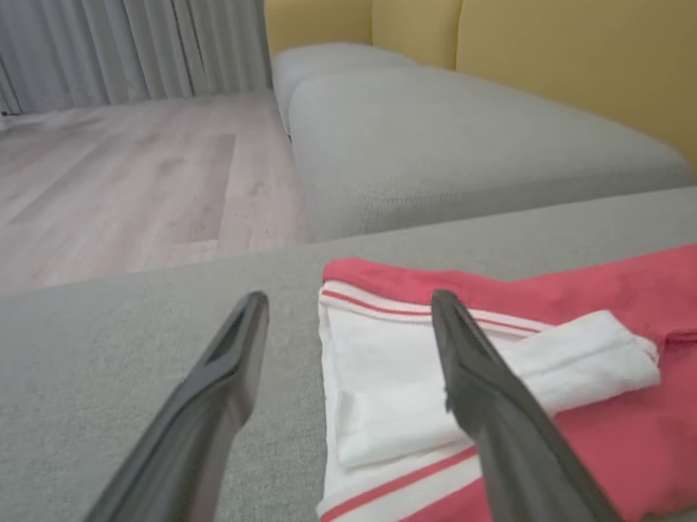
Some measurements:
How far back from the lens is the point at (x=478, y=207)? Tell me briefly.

The distance between the lens and the point at (x=478, y=207) is 54.8 cm.

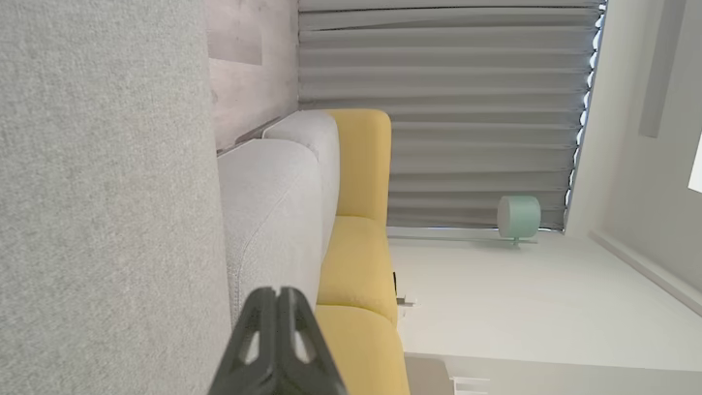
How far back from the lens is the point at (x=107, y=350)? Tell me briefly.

The distance between the lens and the point at (x=107, y=350) is 18.2 cm.

